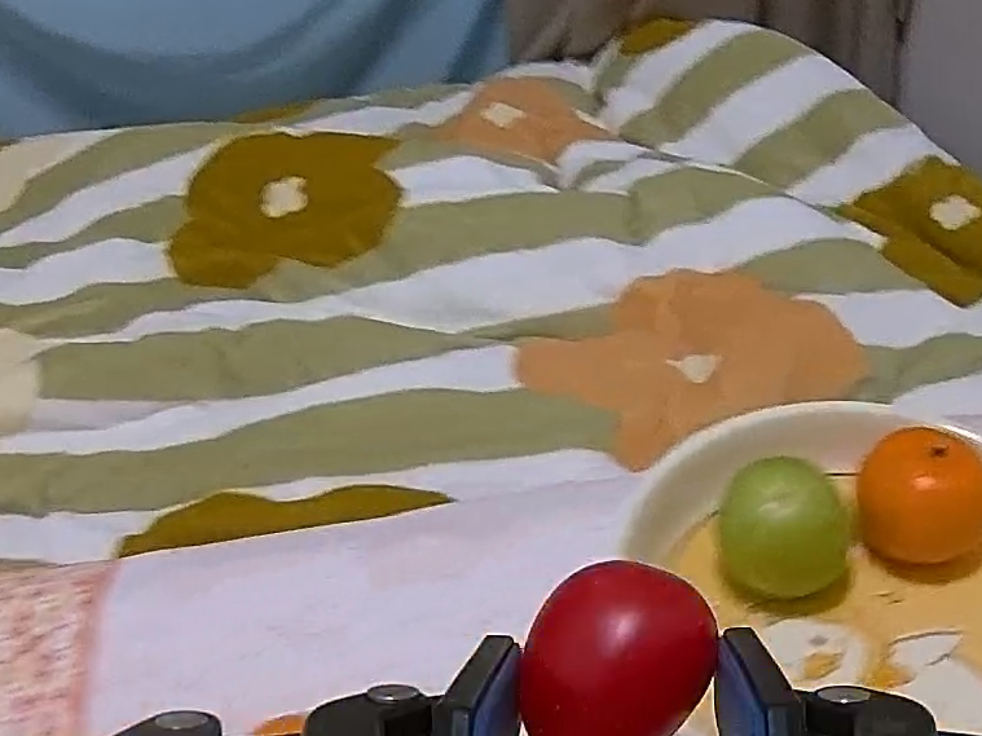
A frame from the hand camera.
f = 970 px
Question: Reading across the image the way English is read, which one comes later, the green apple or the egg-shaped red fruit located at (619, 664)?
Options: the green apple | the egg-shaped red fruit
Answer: the green apple

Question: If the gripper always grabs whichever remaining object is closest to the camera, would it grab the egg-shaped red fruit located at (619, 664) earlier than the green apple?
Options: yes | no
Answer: yes

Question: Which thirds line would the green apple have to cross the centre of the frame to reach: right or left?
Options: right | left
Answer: left

